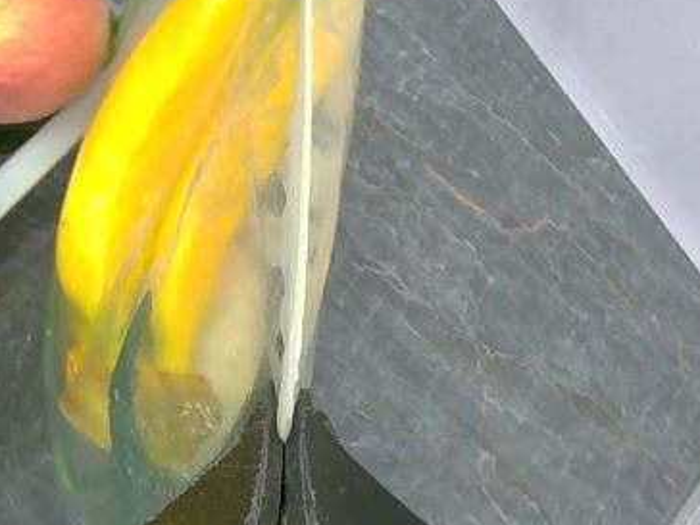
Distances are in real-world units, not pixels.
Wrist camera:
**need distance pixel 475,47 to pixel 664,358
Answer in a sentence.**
distance from pixel 475,47 to pixel 664,358 is roughly 27.5 cm

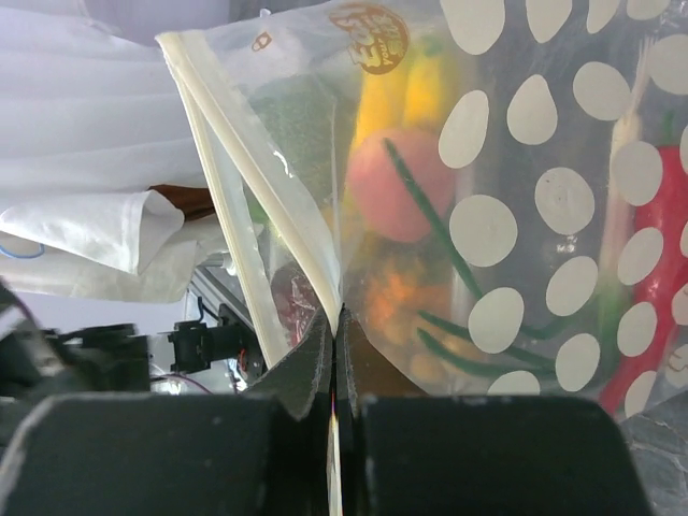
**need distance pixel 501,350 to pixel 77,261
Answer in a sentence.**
distance from pixel 501,350 to pixel 77,261 is roughly 43.9 cm

